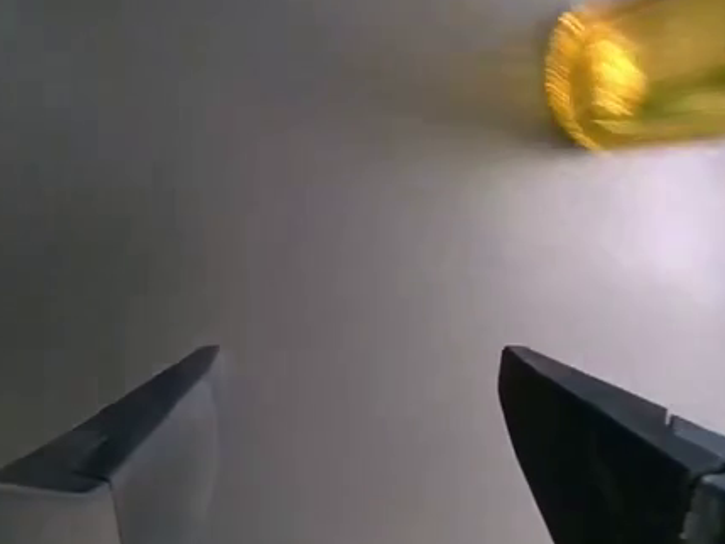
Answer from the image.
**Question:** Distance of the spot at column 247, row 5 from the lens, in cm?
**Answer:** About 15.7 centimeters

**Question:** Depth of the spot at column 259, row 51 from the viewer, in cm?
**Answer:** About 16.0 centimeters

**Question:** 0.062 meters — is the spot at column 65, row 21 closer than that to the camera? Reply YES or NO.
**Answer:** NO

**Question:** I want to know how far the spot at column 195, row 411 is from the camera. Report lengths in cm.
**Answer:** About 8.4 centimeters

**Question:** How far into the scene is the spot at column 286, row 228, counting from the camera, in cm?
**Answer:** About 17.0 centimeters

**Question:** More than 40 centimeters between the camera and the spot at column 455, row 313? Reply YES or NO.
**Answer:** NO

